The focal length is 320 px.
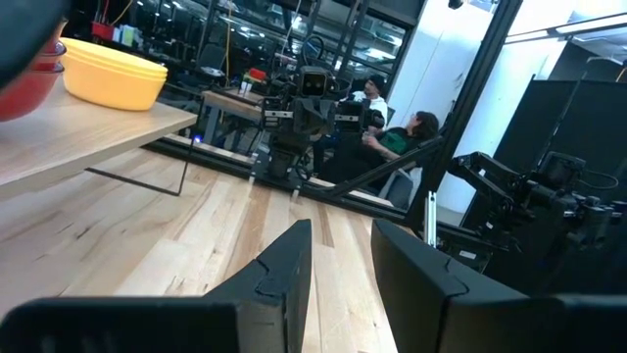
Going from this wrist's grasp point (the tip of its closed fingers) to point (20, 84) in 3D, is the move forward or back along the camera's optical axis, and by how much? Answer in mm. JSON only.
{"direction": "forward", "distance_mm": 89}

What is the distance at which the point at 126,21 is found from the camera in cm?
381.1

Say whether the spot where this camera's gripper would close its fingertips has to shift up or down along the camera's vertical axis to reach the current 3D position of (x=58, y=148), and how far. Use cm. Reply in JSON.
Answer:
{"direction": "up", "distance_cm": 4.2}

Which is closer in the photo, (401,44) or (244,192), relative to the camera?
(244,192)

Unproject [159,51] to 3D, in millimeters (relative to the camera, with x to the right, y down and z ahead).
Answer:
(-1937, -1586, 3899)

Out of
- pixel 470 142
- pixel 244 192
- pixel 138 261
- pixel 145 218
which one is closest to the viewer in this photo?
pixel 138 261

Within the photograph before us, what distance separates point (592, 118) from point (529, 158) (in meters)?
0.487

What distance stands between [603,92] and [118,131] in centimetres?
285.0

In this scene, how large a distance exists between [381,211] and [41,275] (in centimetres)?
66.0

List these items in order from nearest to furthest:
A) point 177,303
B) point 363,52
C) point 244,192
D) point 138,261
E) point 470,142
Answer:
point 177,303, point 138,261, point 244,192, point 470,142, point 363,52

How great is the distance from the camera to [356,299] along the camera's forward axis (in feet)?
1.443

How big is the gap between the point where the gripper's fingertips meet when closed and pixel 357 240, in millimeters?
533

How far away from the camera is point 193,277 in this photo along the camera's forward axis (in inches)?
14.73

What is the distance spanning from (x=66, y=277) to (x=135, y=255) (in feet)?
0.236

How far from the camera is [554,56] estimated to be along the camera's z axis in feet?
11.395

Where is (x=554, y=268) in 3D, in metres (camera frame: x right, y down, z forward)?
(0.597, 0.220, 0.782)

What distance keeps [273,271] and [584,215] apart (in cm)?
97.6

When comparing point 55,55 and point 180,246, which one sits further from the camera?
point 180,246

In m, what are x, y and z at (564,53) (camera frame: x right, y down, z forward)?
(2.755, -1.394, 3.467)

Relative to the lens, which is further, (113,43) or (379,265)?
(113,43)

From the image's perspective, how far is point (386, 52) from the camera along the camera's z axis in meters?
4.003

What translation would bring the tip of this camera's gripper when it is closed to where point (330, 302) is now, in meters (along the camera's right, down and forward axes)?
(0.010, 0.142, 0.307)

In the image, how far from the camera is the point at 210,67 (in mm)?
3910

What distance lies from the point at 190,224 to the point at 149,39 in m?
4.264

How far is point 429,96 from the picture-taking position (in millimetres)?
3989

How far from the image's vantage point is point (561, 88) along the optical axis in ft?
8.167

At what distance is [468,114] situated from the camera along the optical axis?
2.440 feet
